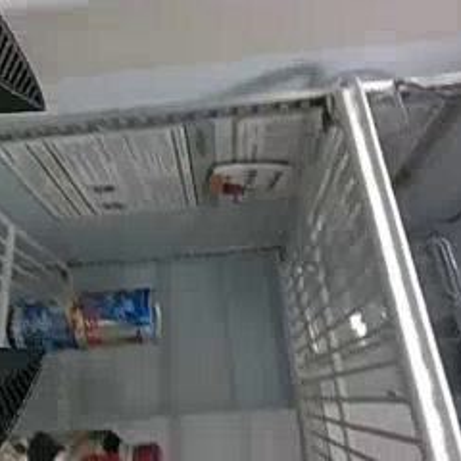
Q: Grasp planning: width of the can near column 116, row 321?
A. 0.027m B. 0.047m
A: B. 0.047m
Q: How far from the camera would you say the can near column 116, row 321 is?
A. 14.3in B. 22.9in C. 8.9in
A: A. 14.3in
